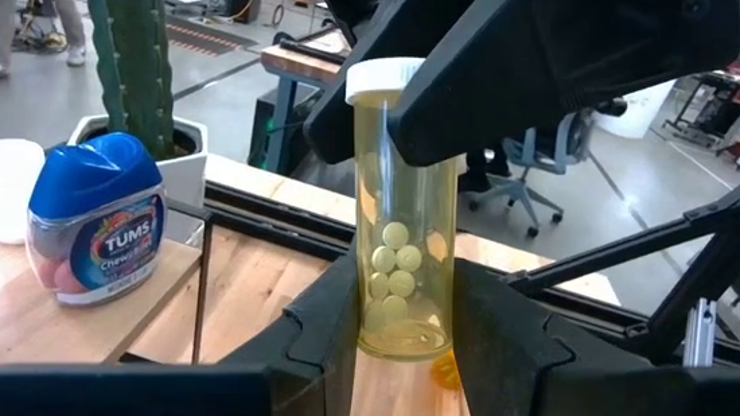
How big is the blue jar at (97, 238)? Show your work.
Physical size ≈ 9.2 cm
Opposite edges: (86, 142), (105, 300)
Size in pixels = √((105 − 86)² + (300 − 142)²) = 159 px
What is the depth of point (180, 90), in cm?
313.5
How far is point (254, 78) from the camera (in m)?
3.822
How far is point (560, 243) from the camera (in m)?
2.454
